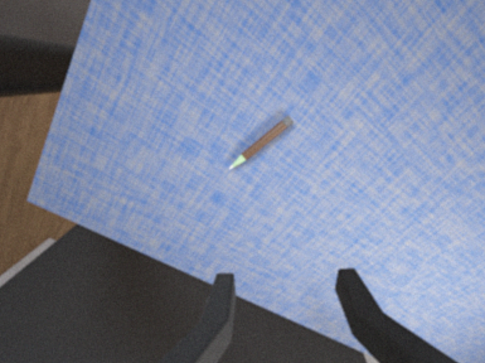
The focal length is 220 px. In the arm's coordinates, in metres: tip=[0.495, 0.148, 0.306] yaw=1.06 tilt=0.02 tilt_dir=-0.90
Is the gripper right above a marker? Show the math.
Marker: at (263, 140)
Going straight down, the gripper lands at: (267, 143)
Error right in the picture ≈ -0.005 m
Error up in the picture ≈ 0.004 m
Picture right, in the arm's axes = (cos(yaw), sin(yaw)) = (cos(1.06), sin(1.06)) = (0.489, 0.872)
Picture up, in the arm's axes = (-sin(yaw), cos(yaw)) = (-0.872, 0.489)
Move = error right · picture right + error up · picture up = -0.005 · (0.489, 0.872) + 0.004 · (-0.872, 0.489) = (-0.006, -0.002) m
Goal = tip + move = (0.495, 0.148) + (-0.006, -0.002) = (0.489, 0.146) m
Length of the move = √((-0.006)² + (-0.002)²) = 0.006 m
Lined up (within 0.02 m)? 0.006 < 0.02, so yes
